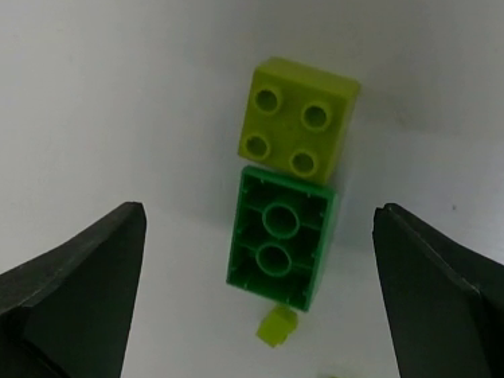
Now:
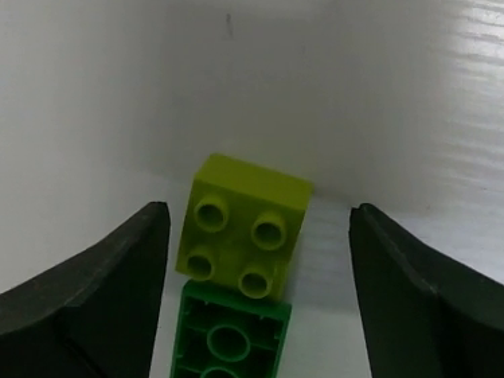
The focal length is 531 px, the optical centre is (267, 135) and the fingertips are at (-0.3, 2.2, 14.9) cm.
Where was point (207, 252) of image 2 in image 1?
[263, 133]
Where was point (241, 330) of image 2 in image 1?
[291, 208]
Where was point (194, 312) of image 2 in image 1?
[251, 191]
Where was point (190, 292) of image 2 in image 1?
[248, 171]
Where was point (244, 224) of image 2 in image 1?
[295, 108]
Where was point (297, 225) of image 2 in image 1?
[342, 110]
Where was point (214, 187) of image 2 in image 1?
[271, 77]
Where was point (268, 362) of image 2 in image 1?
[313, 240]
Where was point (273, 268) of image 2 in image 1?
[320, 148]
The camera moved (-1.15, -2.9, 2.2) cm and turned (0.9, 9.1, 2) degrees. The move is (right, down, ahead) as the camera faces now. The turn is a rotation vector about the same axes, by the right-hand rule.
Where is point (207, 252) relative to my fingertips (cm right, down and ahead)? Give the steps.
Same point in image 1: (263, 133)
Lens distortion: small
Corrected for the turn = (263, 133) rotated by (-0.9, -9.1, -2) degrees = (178, 143)
Parallax in y = 143 - 252 = -109 px
Pixels from centre = 143 - 135 = 8 px
Depth = (focal length × move down - pixels from centre × move ahead) / parallax = (531 × (-2.9) - 8 × 2.2) / (-109) = (-1539.9 - 17.6) / (-109) = -1557.5 / (-109) = 14.3 cm
Right of the camera = (x - centre x) × depth / focal length = (207 - 267) × 14.3 / 531 = -1.6 cm
Down from the camera = (y - centre y) × depth / focal length = (252 - 135) × 14.3 / 531 = 3.2 cm
From the fingertips = (right, down, depth) - fingertips = (-1.6, 3.2, 14.3) - (-0.3, 2.2, 14.9) = (-1.3, 1.0, -0.6) cm
Between the fingers? yes
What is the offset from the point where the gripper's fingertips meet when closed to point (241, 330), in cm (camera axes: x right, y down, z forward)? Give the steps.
Same point in image 1: (291, 208)
Lens distortion: small
Corrected for the turn = (291, 208) rotated by (-0.9, -9.1, -2) degrees = (209, 218)
Parallax in y = 218 - 330 = -112 px
Pixels from centre = 218 - 135 = 83 px
Depth = (focal length × move down - pixels from centre × move ahead) / parallax = (531 × (-2.9) - 83 × 2.2) / (-112) = (-1539.9 - 182.6) / (-112) = -1722.5 / (-112) = 15.4 cm
Right of the camera = (x - centre x) × depth / focal length = (241 - 267) × 15.4 / 531 = -0.8 cm
Down from the camera = (y - centre y) × depth / focal length = (330 - 135) × 15.4 / 531 = 5.7 cm
From the fingertips = (right, down, depth) - fingertips = (-0.8, 5.7, 15.4) - (-0.3, 2.2, 14.9) = (-0.5, 3.5, 0.5) cm
Between the fingers? no
